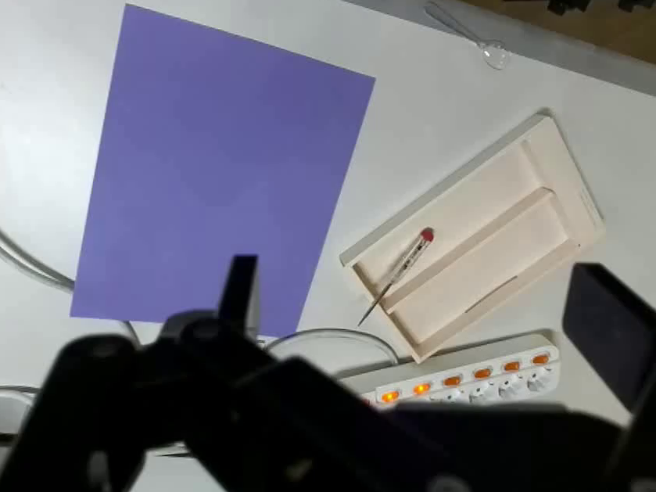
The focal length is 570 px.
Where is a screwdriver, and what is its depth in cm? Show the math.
Position in the image: (425, 238)
Edges: (358, 326), (432, 229)
Size in the image = √((432 - 358)² + (326 - 229)²) = 122 px
True size ≈ 15.1 cm
Distance from the camera = focal length · true size / size in the image = 570 · 15.1 / 122 = 70.5 cm
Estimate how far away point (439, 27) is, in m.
0.605
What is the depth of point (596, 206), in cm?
72.7
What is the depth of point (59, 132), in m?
0.561
